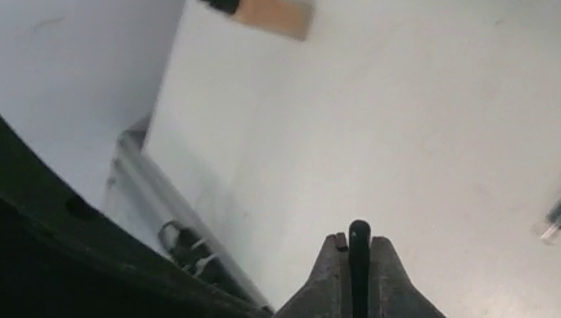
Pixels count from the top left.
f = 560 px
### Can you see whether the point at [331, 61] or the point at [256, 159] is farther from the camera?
point at [256, 159]

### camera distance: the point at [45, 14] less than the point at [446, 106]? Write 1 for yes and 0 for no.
0

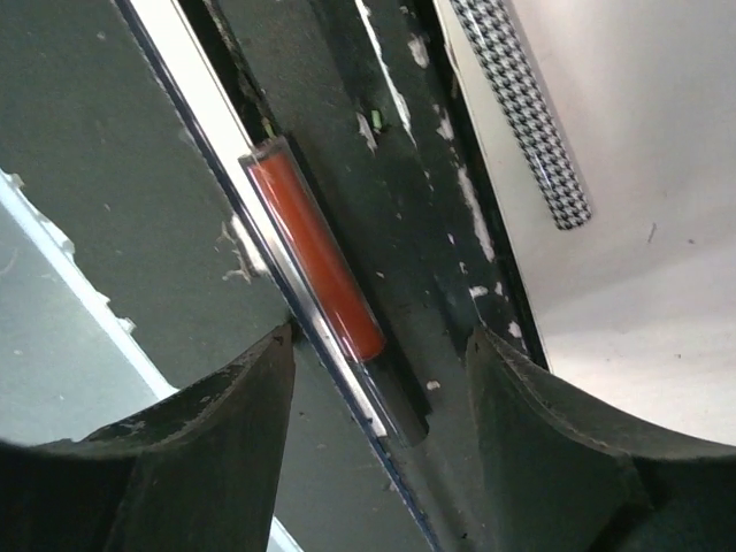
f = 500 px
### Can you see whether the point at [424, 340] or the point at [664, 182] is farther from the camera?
point at [424, 340]

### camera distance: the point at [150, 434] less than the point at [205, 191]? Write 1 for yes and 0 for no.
1

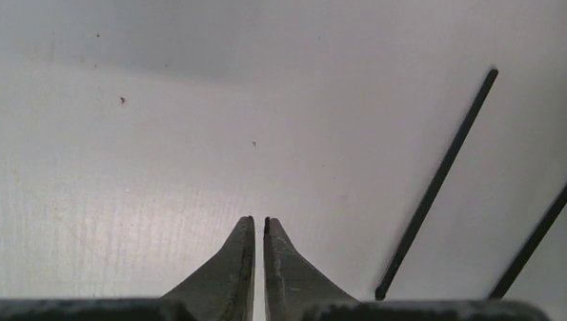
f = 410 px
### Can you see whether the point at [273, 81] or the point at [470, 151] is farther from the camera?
point at [470, 151]

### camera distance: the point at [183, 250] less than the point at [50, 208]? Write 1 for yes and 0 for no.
0

